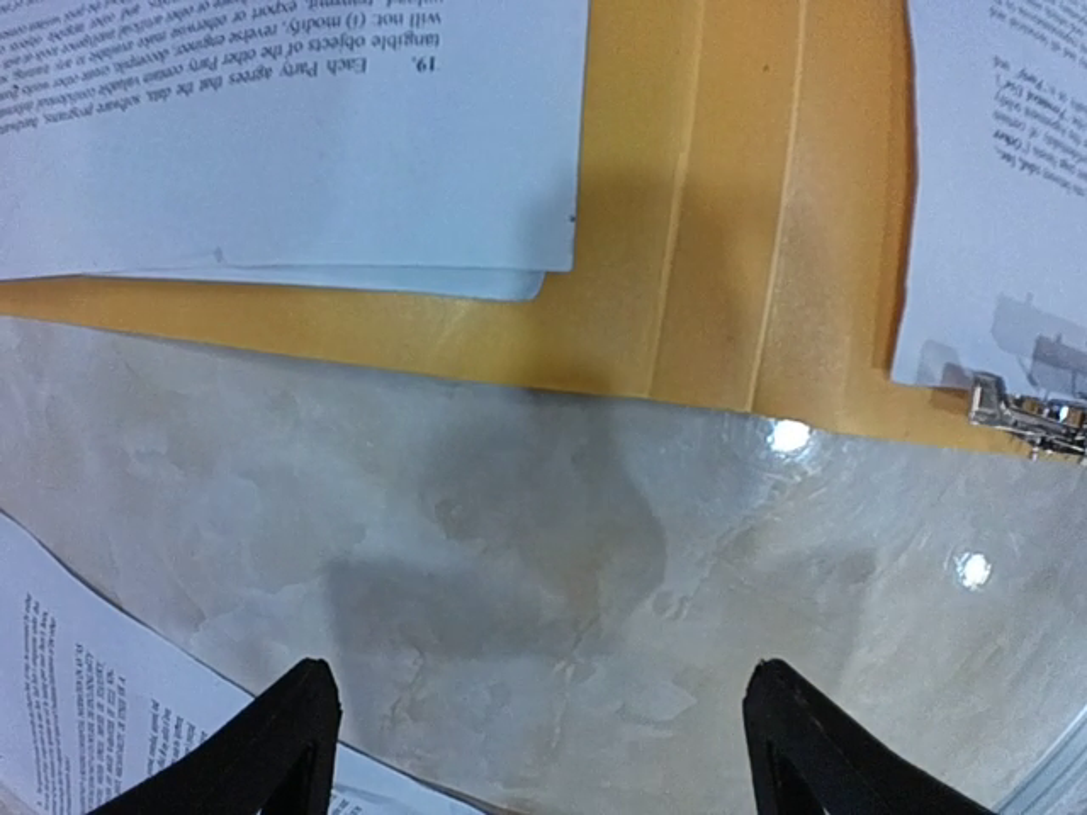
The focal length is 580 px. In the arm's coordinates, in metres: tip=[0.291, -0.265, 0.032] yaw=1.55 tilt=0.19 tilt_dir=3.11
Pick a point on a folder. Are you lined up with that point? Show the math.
Folder: pixel (744, 196)
Where the gripper would land: (540, 603)
Gap right in the image ≈ 0.037 m
Gap up in the image ≈ 0.086 m
Image right, in the arm's axes = (cos(yaw), sin(yaw)) = (cos(1.55), sin(1.55)) = (0.021, 1.000)
Image up, in the arm's axes = (-sin(yaw), cos(yaw)) = (-1.000, 0.021)
Move = gap right × image right + gap up × image up = 0.037 × (0.021, 1.000) + 0.086 × (-1.000, 0.021) = (-0.085, 0.039) m
New position = tip + move = (0.291, -0.265) + (-0.085, 0.039) = (0.206, -0.226) m
Length of the move = √((-0.085)² + 0.039²) = 0.094 m
Lined up (within 0.02 m)? 0.094 ≥ 0.02, so no
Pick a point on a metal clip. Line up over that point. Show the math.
Metal clip: pixel (1016, 411)
Where the gripper would land: (540, 603)
Gap right in the image ≈ 0.096 m
Gap up in the image ≈ 0.049 m
Image right, in the arm's axes = (cos(yaw), sin(yaw)) = (cos(1.55), sin(1.55)) = (0.021, 1.000)
Image up, in the arm's axes = (-sin(yaw), cos(yaw)) = (-1.000, 0.021)
Move = gap right × image right + gap up × image up = 0.096 × (0.021, 1.000) + 0.049 × (-1.000, 0.021) = (-0.047, 0.097) m
New position = tip + move = (0.291, -0.265) + (-0.047, 0.097) = (0.244, -0.168) m
Length of the move = √((-0.047)² + 0.097²) = 0.108 m
Lined up before the move (within 0.02 m)? 0.108 ≥ 0.02, so no
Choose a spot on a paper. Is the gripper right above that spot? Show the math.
Paper: pixel (107, 703)
Where the gripper would land: (540, 603)
Gap right in the image ≈ -0.143 m
Gap up in the image ≈ -0.057 m
Image right, in the arm's axes = (cos(yaw), sin(yaw)) = (cos(1.55), sin(1.55)) = (0.021, 1.000)
Image up, in the arm's axes = (-sin(yaw), cos(yaw)) = (-1.000, 0.021)
Move = gap right × image right + gap up × image up = -0.143 × (0.021, 1.000) + (-0.057) × (-1.000, 0.021) = (0.054, -0.144) m
New position = tip + move = (0.291, -0.265) + (0.054, -0.144) = (0.345, -0.409) m
Length of the move = √(0.054² + (-0.144)²) = 0.154 m
Lined up (within 0.02 m)? 0.154 ≥ 0.02, so no
